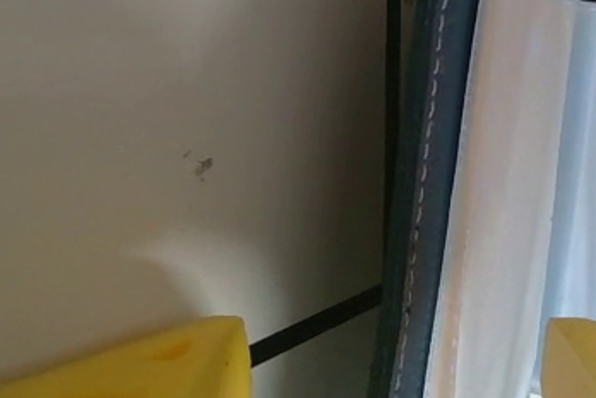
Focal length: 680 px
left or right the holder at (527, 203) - Right
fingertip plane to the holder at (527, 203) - 4.4 cm
